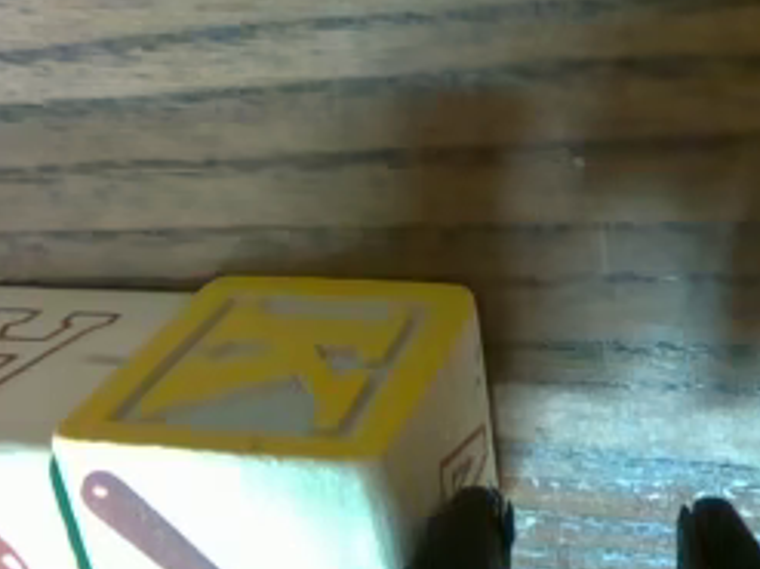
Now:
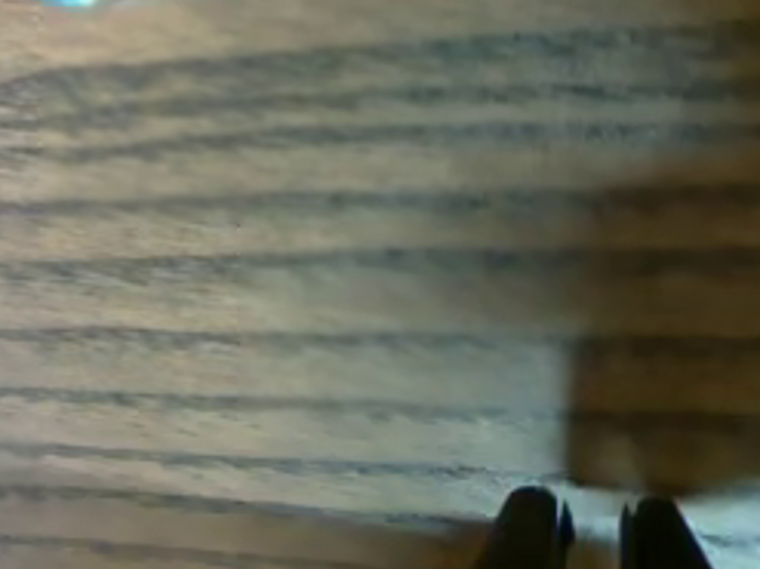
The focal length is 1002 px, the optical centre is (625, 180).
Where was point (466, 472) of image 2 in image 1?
[254, 32]
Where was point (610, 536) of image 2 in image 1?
on the gripper
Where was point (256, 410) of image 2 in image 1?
out of view
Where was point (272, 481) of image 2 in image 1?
[57, 75]
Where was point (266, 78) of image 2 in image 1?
out of view
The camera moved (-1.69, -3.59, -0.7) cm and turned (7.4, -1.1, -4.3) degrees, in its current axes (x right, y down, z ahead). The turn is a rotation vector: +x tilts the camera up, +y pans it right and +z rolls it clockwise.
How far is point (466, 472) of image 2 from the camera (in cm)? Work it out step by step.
In image 1: (254, 32)
Lens distortion: small
Without the rotation = (254, 32) rotated by (-7.4, 1.1, 4.3) degrees = (287, 137)
Shift in y = 137 - 472 = -335 px
Pixels from centre = 137 - 180 = -43 px
Depth = (focal length × move down - pixels from centre × move ahead) / shift = (1002 × (-3.59) - (-43) × (-0.7)) / (-335) = (-3597.18 - 30.1) / (-335) = -3627.28 / (-335) = 10.8 cm
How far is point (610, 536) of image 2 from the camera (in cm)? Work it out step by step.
In image 1: it moves with the camera, so can't triangulate
Estimated depth ≈ 8.3 cm
